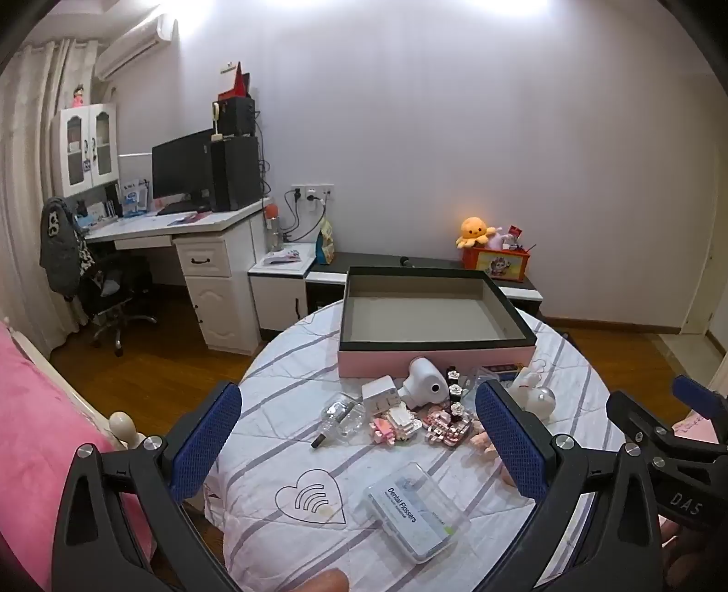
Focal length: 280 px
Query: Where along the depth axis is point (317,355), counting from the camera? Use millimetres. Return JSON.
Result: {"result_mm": 405}
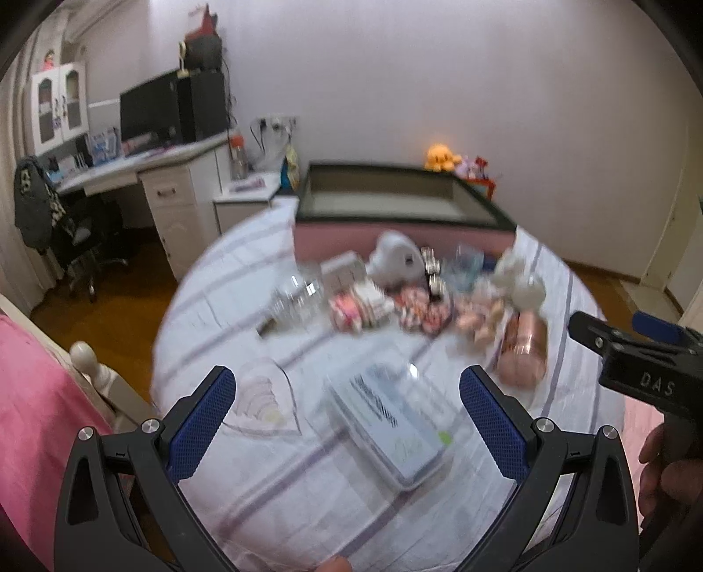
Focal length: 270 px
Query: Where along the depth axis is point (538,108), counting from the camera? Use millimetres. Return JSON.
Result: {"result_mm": 1006}
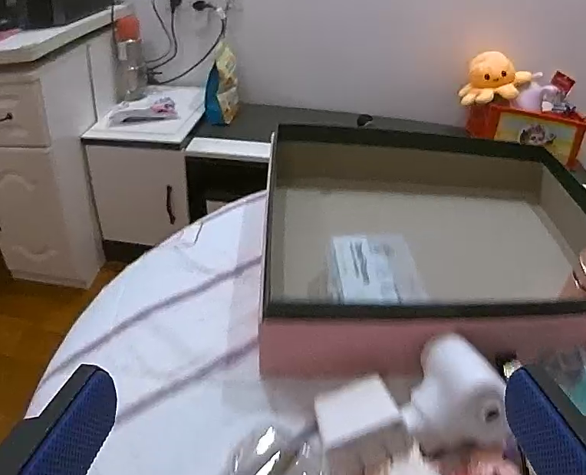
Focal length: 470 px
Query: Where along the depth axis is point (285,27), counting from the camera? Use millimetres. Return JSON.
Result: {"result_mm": 1333}
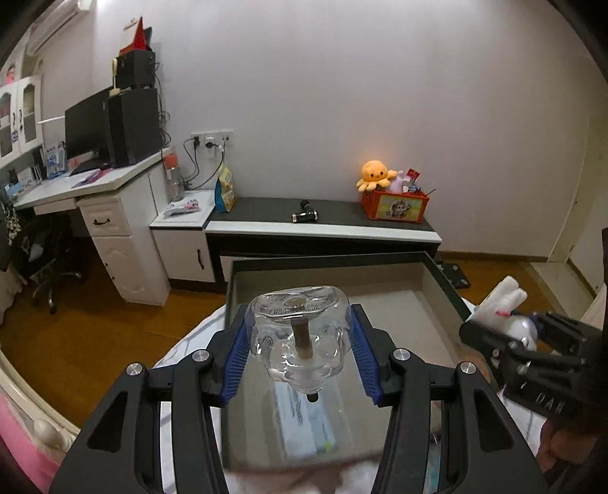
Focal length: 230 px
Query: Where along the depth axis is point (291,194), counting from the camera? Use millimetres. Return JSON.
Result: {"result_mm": 1320}
